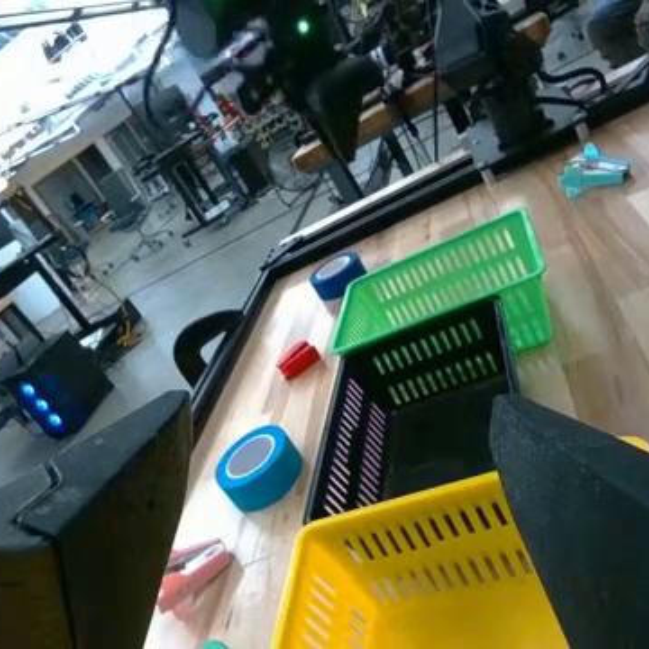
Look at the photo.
Operator: In which horizontal direction must the green basket at x=484, y=264 be translated to be centred in the frame?
Robot: left
Operator: depth relative to the camera, the yellow basket at x=411, y=570 vs the green basket at x=484, y=264: farther or closer?
Robot: closer
Operator: Looking at this image, is the blue tape roll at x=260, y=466 too wide for a gripper whose fingers open to 9 cm? Yes or no?
Robot: no
Operator: vertically in the picture, does the blue tape roll go down or up to reach the green basket at x=484, y=264?
Robot: up
Operator: With the camera as the reference point, is the black bin at x=420, y=384 closer or farther than the yellow basket at x=411, y=570?
Robot: farther
Operator: Pretend the robot grabs the blue tape roll and brings it to the black bin at x=420, y=384. Does the gripper carry it left or right in the frame?
Robot: right
Operator: In the wrist camera image, does the blue tape roll need to be moved right or left to be at the yellow basket at x=411, y=570?
Robot: right
